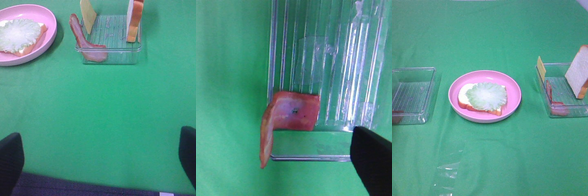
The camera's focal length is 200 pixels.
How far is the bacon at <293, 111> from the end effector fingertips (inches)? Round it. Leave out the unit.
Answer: 4
